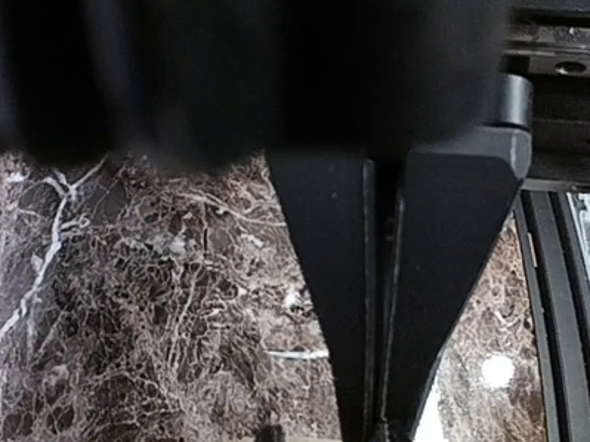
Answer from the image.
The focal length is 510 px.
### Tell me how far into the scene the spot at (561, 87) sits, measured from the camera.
9 cm

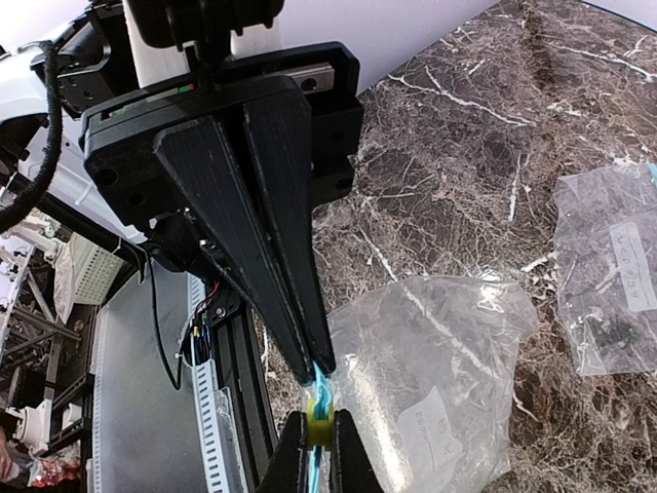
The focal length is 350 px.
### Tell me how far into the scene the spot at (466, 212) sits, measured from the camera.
34 cm

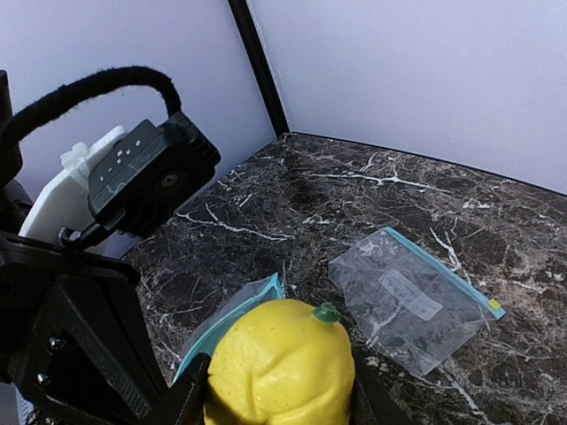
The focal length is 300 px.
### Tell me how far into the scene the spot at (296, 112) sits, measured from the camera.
74 cm

